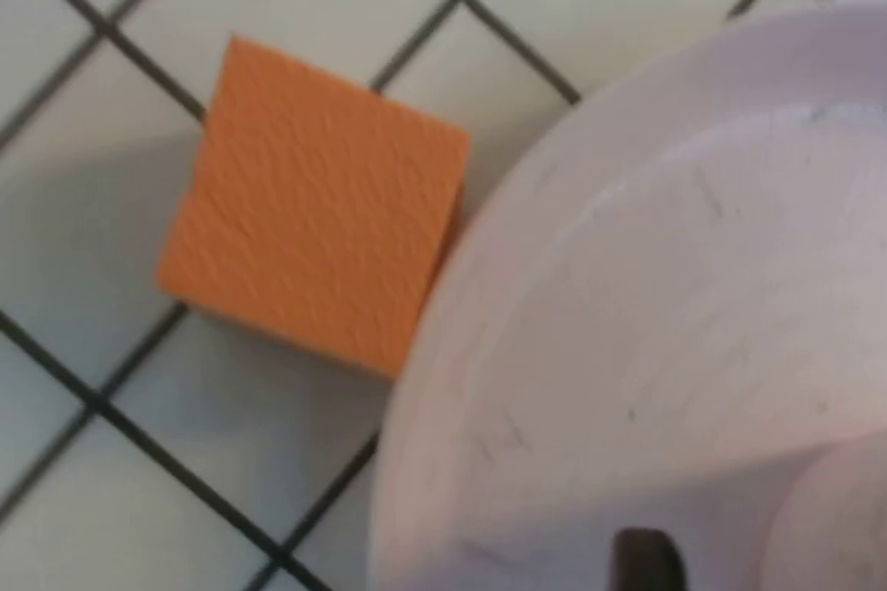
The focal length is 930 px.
Am I right that the orange square block at <312, 226> is wider than 7.2 cm? (Y/N) N
Is the orange square block at <312, 226> or the plate at <722, 280> the nearer one? orange square block
